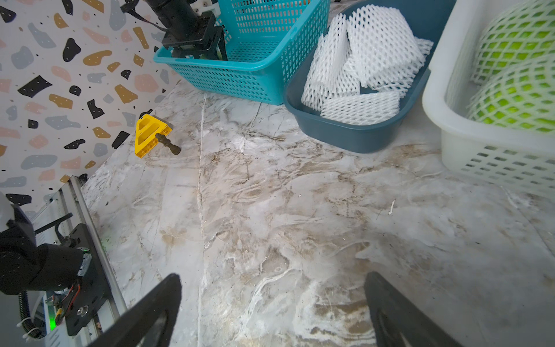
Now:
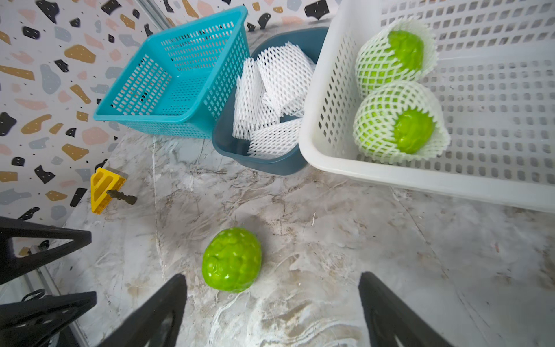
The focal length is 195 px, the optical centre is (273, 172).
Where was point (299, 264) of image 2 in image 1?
[368, 254]
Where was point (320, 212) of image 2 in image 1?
[401, 202]
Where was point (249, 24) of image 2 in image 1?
out of view
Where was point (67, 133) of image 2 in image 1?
[122, 73]
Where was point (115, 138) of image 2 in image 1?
[163, 90]
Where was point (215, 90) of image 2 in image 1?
[294, 45]
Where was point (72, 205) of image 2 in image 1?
[113, 146]
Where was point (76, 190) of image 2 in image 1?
[119, 132]
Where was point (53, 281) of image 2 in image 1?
[89, 212]
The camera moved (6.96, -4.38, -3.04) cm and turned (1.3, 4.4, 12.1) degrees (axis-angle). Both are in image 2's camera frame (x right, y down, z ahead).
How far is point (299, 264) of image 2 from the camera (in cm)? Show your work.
In image 1: (368, 254)
Lens distortion: small, but non-square pixels can throw off triangulation
Estimated depth: about 24.7 cm
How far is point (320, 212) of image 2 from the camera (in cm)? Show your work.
In image 1: (401, 202)
Lens distortion: small
Corrected for the turn = (401, 202) rotated by (-1.3, -4.4, -12.1) degrees = (385, 180)
Disparity in x = 385 - 320 = 65 px
Pixels from centre = 385 - 273 = 112 px
Depth = (focal length * move right - pixels from centre * move ahead) / disparity = (195 * 6.96 - 112 * (-3.04)) / 65 = (1357.2 - (-340.48)) / 65 = 1697.68 / 65 = 26.1 cm
